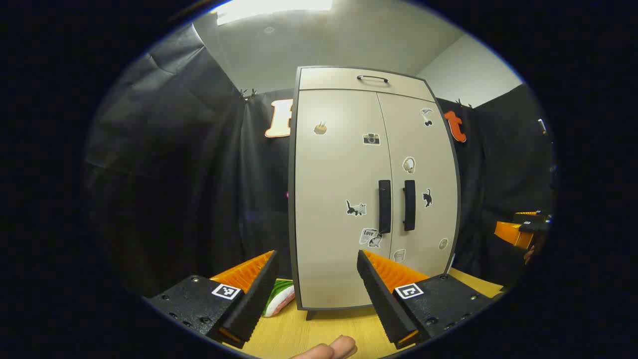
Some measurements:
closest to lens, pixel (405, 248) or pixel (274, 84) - pixel (405, 248)
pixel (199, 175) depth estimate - 19.7 inches
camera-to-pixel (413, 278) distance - 3.0 inches
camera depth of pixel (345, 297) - 14.2 inches
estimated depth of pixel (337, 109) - 15.8 inches
